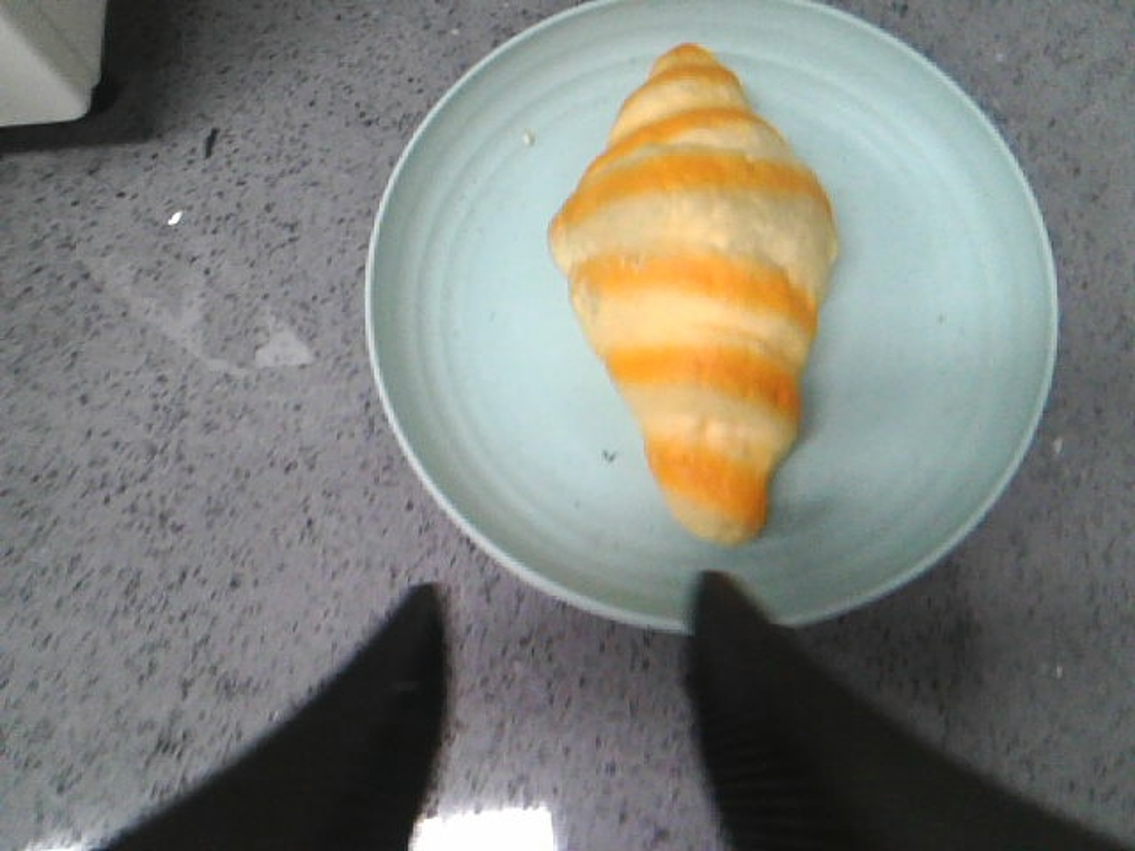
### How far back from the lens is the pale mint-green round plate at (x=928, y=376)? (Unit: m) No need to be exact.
I'd say 0.27 metres.

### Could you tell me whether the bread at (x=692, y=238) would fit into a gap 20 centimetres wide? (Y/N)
Y

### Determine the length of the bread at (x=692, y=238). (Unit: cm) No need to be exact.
It's about 12 centimetres long.

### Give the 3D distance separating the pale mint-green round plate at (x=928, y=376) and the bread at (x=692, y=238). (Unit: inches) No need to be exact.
Best guess: 4 inches.

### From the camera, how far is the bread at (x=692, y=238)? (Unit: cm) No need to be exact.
24 centimetres from the camera.

